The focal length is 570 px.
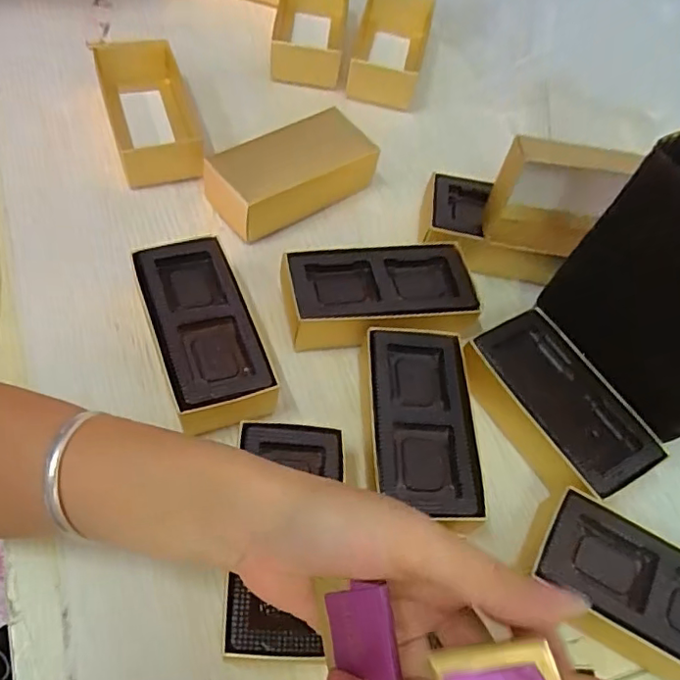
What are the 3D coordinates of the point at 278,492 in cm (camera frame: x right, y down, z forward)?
(-2.2, 5.5, 19.7)

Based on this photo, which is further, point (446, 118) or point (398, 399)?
point (446, 118)

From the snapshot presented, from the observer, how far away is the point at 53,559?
25.7 cm

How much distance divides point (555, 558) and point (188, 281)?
0.251m

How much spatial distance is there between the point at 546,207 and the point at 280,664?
326 mm

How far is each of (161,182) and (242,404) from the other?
205mm

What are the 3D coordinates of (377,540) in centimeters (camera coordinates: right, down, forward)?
(1.2, 6.6, 18.0)

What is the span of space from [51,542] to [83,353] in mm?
120

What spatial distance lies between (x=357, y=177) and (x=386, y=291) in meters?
0.105

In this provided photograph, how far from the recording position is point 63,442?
0.228 metres

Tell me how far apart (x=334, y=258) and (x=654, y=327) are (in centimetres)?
18.1

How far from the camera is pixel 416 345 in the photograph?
34.1 cm

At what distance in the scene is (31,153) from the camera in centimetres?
41.9

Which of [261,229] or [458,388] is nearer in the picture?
[458,388]

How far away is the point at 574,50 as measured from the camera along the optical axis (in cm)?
49.0

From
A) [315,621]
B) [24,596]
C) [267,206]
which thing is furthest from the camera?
[267,206]

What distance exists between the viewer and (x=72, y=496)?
22.3 centimetres

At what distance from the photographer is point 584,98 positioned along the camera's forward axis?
0.501 m

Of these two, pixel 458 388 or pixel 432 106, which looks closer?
pixel 458 388

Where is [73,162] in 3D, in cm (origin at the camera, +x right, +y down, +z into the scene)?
(-19.5, -12.7, 42.1)

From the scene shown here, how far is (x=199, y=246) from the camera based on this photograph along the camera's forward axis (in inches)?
13.93

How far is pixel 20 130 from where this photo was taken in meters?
0.433

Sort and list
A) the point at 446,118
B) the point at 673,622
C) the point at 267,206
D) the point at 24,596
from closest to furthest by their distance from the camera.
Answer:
the point at 24,596
the point at 673,622
the point at 267,206
the point at 446,118
